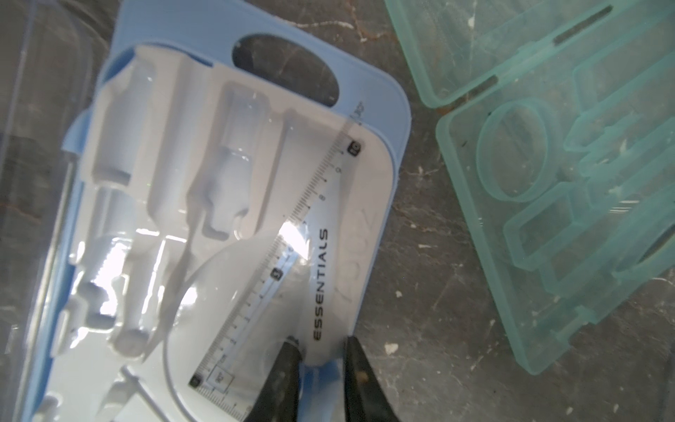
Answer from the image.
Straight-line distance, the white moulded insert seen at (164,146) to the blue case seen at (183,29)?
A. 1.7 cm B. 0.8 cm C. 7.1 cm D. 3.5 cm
D

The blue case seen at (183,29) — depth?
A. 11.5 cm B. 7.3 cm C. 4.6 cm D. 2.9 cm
B

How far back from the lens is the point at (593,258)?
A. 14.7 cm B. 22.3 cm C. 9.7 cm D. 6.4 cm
A

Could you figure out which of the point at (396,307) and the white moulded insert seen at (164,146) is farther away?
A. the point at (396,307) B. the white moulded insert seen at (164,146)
A

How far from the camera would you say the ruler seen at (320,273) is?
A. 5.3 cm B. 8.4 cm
B

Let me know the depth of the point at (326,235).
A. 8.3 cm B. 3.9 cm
A

